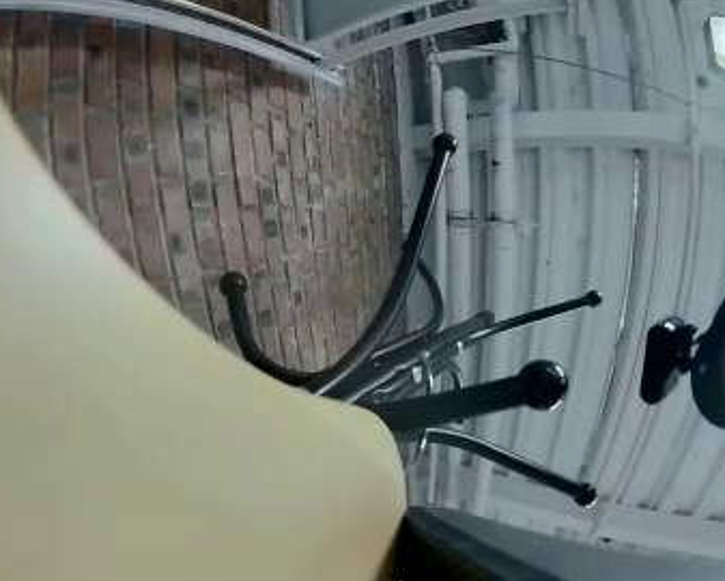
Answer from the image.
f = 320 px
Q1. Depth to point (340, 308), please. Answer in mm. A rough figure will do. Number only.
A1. 1043

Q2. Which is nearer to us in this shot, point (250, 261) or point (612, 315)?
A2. point (250, 261)

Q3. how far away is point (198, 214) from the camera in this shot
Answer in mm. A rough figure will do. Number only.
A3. 621

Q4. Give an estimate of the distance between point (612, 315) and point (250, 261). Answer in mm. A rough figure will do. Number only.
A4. 1567

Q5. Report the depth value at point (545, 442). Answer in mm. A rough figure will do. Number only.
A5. 1588

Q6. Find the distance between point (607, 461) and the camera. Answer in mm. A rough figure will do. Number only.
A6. 1371

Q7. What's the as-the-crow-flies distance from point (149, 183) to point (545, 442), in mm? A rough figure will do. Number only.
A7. 2078

